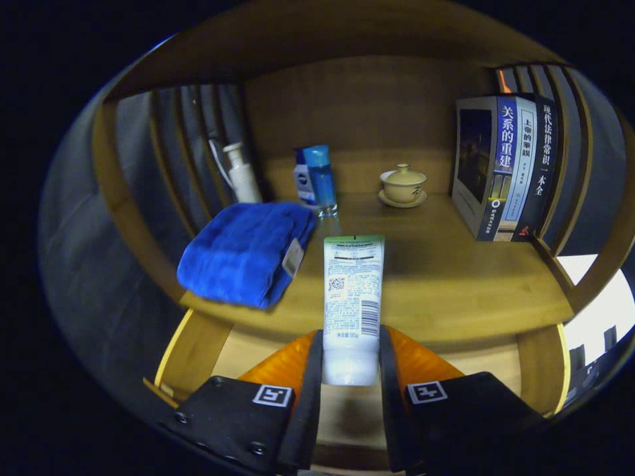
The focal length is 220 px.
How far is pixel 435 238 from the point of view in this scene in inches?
11.55

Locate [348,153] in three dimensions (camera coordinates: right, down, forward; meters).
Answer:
(0.059, -0.207, 0.427)

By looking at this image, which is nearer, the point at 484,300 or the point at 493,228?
the point at 484,300

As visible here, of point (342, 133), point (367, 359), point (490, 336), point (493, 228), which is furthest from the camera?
point (342, 133)

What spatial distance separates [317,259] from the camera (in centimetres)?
30.5

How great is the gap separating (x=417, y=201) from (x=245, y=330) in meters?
0.414

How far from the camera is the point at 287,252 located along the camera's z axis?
10.44 inches

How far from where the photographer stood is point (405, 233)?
31.8 cm

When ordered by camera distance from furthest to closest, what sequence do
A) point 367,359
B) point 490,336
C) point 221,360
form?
point 221,360 → point 490,336 → point 367,359

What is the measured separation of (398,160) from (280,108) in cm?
29.0

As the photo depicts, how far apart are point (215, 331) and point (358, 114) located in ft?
1.730

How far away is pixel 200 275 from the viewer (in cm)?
25.2

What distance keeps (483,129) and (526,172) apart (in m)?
0.092

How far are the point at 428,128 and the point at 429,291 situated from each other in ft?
1.178

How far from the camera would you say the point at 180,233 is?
0.295 m

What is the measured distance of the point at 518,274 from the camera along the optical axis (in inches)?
7.47

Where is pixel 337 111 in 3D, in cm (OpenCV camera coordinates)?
(2.8, -29.6, 37.0)

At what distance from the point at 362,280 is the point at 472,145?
12.50 inches

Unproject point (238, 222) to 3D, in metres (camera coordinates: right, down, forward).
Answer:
(-0.122, -0.028, 0.318)

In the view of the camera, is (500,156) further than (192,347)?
No

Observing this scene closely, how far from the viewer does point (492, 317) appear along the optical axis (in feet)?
0.522

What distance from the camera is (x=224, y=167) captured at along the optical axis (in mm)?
371

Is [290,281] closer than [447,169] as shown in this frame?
Yes
